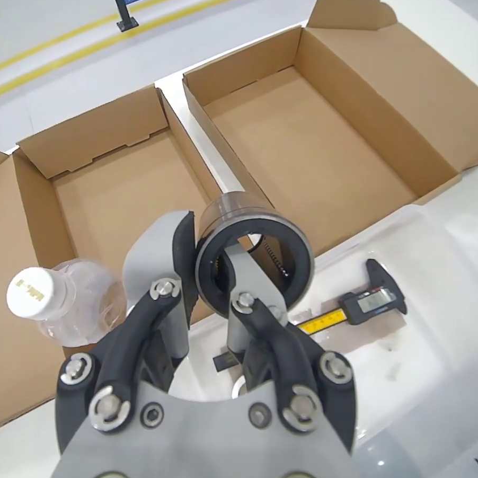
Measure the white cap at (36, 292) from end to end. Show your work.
True size ≈ 3.3 cm
Edges: (8, 286), (65, 300)
Size in pixels = √((65 − 8)² + (300 − 286)²) = 59 px
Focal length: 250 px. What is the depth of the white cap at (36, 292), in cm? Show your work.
Distance from the camera = focal length × true size / size in pixels = 250 × 3.3 / 59 = 14.0 cm
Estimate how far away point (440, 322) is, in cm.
29.2
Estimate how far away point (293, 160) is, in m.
0.38
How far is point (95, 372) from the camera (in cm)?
7.3
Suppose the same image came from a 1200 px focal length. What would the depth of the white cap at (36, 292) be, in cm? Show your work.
Distance from the camera = focal length × true size / size in pixels = 1200 × 3.3 / 59 = 67.1 cm
